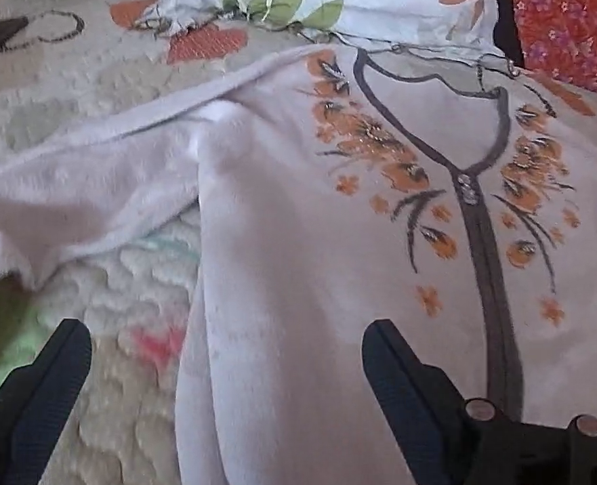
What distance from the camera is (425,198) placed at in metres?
0.280

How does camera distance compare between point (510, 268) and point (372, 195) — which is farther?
point (372, 195)

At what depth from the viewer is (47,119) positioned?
27.6 cm

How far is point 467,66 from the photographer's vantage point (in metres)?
0.427

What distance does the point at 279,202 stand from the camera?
10.33 inches

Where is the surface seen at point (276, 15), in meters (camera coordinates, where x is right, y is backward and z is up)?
(-0.016, -0.412, 0.250)

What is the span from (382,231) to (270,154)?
98mm

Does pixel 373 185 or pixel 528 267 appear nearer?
pixel 528 267

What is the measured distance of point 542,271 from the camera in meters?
0.236

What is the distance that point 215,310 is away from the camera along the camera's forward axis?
0.633 ft

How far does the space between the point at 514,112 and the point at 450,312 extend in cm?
27.0

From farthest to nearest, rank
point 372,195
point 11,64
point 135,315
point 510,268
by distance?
point 11,64
point 372,195
point 510,268
point 135,315

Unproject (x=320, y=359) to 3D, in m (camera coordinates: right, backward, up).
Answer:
(0.011, -0.191, -0.055)

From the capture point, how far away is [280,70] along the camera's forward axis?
36.6cm

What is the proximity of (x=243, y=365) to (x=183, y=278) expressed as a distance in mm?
62

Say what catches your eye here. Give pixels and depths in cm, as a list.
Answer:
- quilt (111,471): 13.8 cm

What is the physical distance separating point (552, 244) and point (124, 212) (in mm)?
284

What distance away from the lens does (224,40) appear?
15.43 inches
